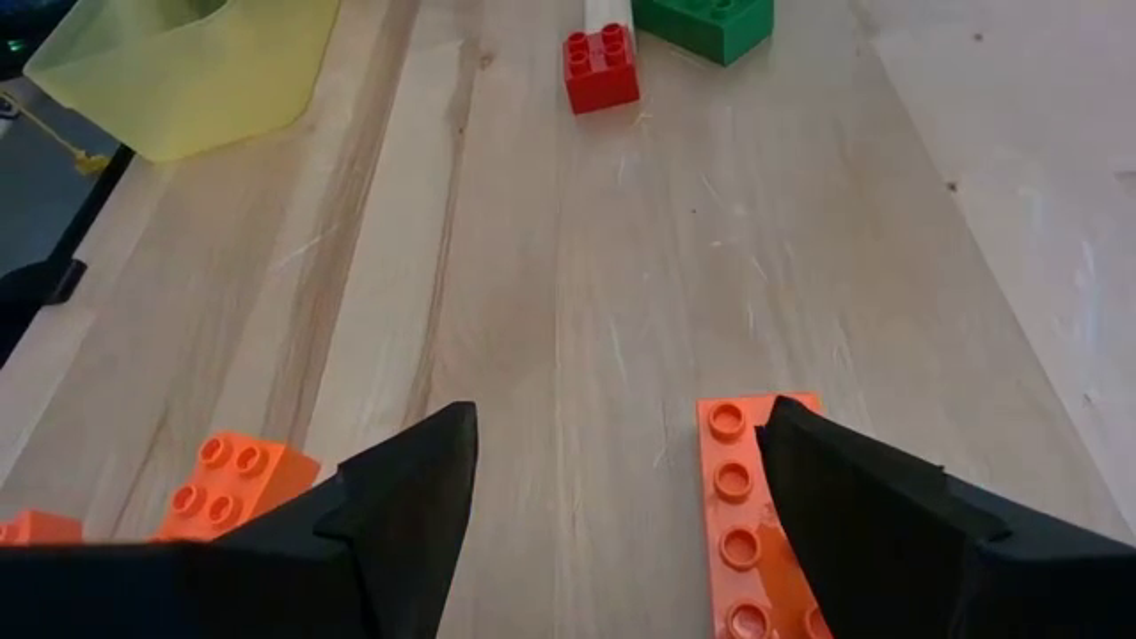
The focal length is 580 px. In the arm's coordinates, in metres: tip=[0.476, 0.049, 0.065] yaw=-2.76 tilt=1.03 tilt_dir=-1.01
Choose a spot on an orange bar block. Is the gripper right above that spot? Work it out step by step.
Orange bar block: pixel (758, 586)
Spot straight below the gripper: (673, 524)
Offset right in the picture ≈ 0.020 m
Offset up in the picture ≈ -0.021 m
Picture right, in the arm's axes = (cos(yaw), sin(yaw)) = (cos(-2.76), sin(-2.76)) = (-0.928, -0.372)
Picture up, in the arm's axes = (-sin(yaw), cos(yaw)) = (0.372, -0.928)
Move = offset right × picture right + offset up × picture up = 0.020 × (-0.928, -0.372) + (-0.021) × (0.372, -0.928) = (-0.026, 0.012) m
New position = tip + move = (0.476, 0.049) + (-0.026, 0.012) = (0.450, 0.061) m
Length of the move = √((-0.026)² + 0.012²) = 0.029 m
Lined up (within 0.02 m)? 0.029 ≥ 0.02, so no
